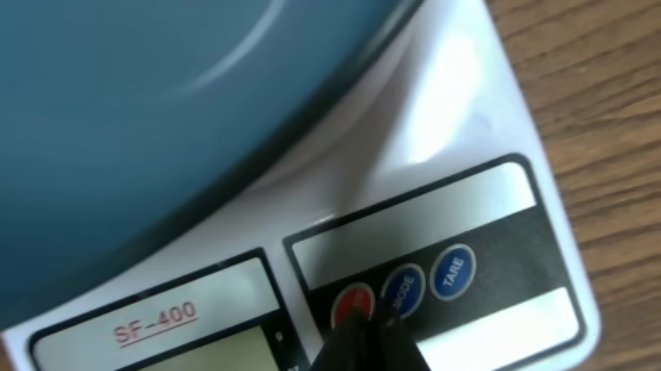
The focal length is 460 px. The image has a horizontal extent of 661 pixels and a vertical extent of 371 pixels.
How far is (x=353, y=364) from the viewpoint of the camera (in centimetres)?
7.0

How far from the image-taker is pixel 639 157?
132 millimetres

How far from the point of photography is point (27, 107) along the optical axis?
0.115m

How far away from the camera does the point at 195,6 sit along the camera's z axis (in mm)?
111

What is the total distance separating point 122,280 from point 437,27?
107 mm

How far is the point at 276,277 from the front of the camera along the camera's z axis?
0.123 metres

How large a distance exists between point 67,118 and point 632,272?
0.530 ft

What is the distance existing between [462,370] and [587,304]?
3.8 centimetres

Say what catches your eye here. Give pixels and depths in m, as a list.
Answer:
- round blue buttons (453,272): 0.120 m
- white scale (479,84): 0.117 m

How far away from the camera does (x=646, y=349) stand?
5.13 inches

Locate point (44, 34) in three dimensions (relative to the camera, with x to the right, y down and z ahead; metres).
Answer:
(-0.069, -0.037, 0.115)

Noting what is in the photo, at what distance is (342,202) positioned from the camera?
0.396 ft

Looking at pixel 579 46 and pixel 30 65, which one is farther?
pixel 579 46

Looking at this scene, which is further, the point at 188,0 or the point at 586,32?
the point at 586,32

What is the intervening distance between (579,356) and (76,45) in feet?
0.500

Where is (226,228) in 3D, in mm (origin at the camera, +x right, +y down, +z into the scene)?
(-27, 11, 124)

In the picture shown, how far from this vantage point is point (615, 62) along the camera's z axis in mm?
134
